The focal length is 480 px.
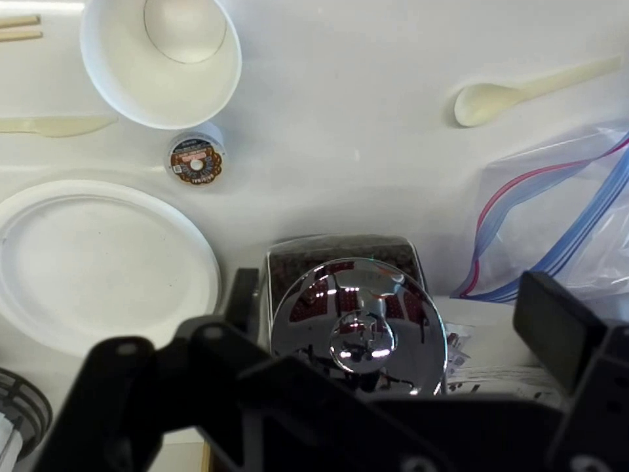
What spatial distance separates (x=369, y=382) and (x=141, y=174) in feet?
0.864

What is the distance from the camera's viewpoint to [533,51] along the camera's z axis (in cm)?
39.8

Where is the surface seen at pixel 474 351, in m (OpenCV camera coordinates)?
(0.193, 0.140, 0.590)

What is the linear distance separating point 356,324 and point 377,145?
166 mm

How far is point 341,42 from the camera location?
0.378m

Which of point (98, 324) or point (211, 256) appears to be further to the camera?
point (98, 324)

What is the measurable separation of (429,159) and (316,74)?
131 mm

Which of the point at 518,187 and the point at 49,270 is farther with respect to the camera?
the point at 49,270

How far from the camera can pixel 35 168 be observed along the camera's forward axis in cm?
41.0

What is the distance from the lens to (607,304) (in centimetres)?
53.5

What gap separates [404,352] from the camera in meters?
0.367

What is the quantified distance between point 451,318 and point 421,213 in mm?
150

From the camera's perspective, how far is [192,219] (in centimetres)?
45.5

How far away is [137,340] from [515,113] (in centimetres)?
40.5

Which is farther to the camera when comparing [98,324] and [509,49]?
[98,324]

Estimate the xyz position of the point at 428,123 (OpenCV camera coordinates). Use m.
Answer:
(0.099, -0.098, 0.424)

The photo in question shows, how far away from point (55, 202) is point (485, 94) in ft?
1.267

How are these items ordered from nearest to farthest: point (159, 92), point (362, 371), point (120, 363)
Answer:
point (120, 363), point (159, 92), point (362, 371)

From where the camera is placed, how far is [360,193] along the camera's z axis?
457mm

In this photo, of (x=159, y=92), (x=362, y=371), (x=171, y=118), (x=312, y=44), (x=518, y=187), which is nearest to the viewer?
(x=171, y=118)

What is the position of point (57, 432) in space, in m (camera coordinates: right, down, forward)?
(-0.045, 0.034, 0.082)

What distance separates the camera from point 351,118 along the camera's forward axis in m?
0.415

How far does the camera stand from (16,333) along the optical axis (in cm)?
51.1
